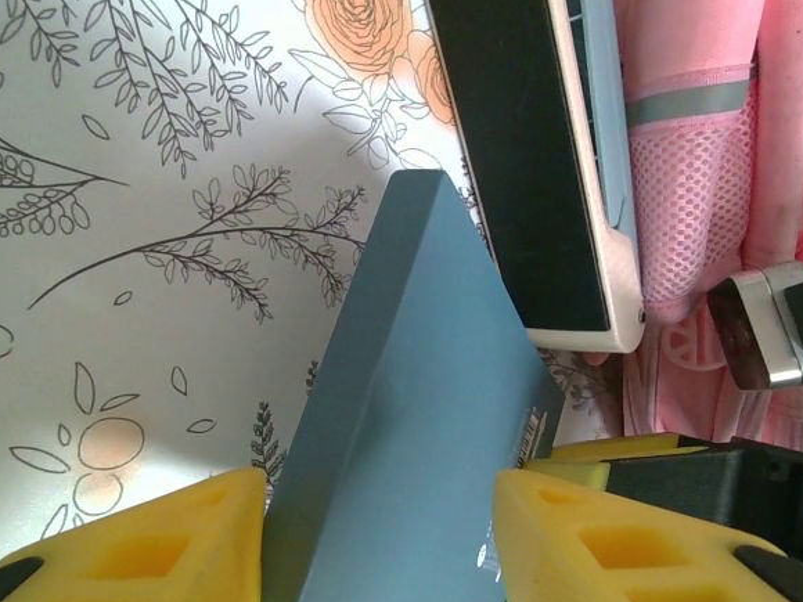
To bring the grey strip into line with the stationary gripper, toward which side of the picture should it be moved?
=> Left
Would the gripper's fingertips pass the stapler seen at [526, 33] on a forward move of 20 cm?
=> Yes
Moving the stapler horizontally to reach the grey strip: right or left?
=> Right
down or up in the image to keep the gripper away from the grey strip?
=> Down
